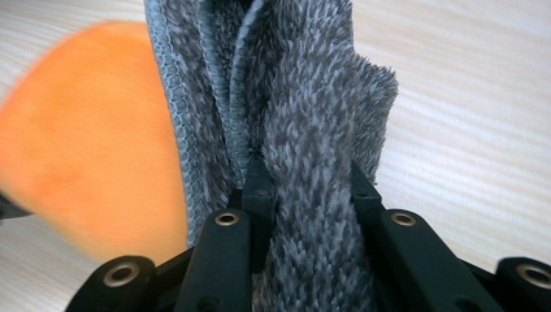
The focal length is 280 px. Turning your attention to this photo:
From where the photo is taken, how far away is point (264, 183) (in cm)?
7.9

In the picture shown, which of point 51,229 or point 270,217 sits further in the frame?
point 51,229

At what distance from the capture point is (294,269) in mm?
70

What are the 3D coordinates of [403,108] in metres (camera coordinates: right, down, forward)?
(0.099, -0.037, 0.218)

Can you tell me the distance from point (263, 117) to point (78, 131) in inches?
3.43

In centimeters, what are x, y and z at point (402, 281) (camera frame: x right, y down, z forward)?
(2.5, 2.5, 5.6)

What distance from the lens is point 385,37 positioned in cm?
24.5

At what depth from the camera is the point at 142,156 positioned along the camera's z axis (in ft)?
0.405

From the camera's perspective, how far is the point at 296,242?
71 millimetres

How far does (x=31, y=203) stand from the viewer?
0.393ft

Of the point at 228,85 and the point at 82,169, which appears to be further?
the point at 82,169

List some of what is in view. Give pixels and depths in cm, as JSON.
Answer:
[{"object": "grey cloth", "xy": [306, 117], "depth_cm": 7.7}]

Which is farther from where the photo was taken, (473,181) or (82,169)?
(473,181)

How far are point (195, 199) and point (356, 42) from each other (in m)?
0.209

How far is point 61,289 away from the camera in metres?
0.171

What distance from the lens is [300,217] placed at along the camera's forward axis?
0.236 ft

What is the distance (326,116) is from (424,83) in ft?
0.623
